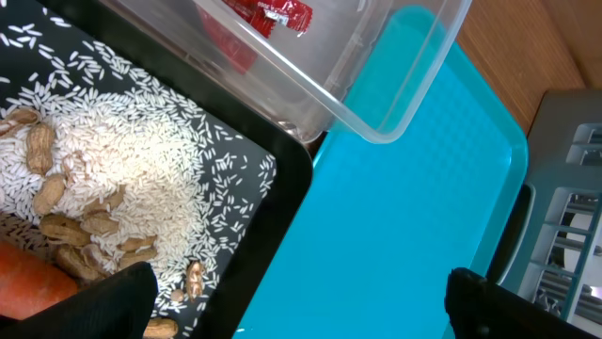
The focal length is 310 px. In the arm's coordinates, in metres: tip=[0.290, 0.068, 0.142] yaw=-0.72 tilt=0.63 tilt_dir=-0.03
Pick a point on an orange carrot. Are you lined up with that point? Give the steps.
Orange carrot: at (36, 285)
Spot straight below the gripper: (202, 202)
Offset right in the picture ≈ -0.091 m
Offset up in the picture ≈ -0.033 m
Picture right, in the arm's axes = (cos(yaw), sin(yaw)) = (cos(-0.72), sin(-0.72)) = (0.752, -0.659)
Picture up, in the arm's axes = (-sin(yaw), cos(yaw)) = (0.659, 0.752)
Move = offset right × picture right + offset up × picture up = -0.091 × (0.752, -0.659) + (-0.033) × (0.659, 0.752) = (-0.090, 0.035) m
New position = tip + move = (0.290, 0.068) + (-0.090, 0.035) = (0.200, 0.103) m
Distance to move = √((-0.090)² + 0.035²) = 0.097 m
Lined up (within 0.02 m)? 0.097 ≥ 0.02, so no
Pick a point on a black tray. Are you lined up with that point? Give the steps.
Black tray: at (285, 150)
Spot straight below the gripper: (202, 202)
Offset right in the picture ≈ 0.058 m
Offset up in the picture ≈ 0.039 m
Picture right, in the arm's axes = (cos(yaw), sin(yaw)) = (cos(-0.72), sin(-0.72)) = (0.752, -0.659)
Picture up, in the arm's axes = (-sin(yaw), cos(yaw)) = (0.659, 0.752)
Move = offset right × picture right + offset up × picture up = 0.058 × (0.752, -0.659) + 0.039 × (0.659, 0.752) = (0.069, -0.009) m
New position = tip + move = (0.290, 0.068) + (0.069, -0.009) = (0.359, 0.059) m
Distance to move = √(0.069² + (-0.009)²) = 0.070 m
Lined up (within 0.02 m)? 0.070 ≥ 0.02, so no
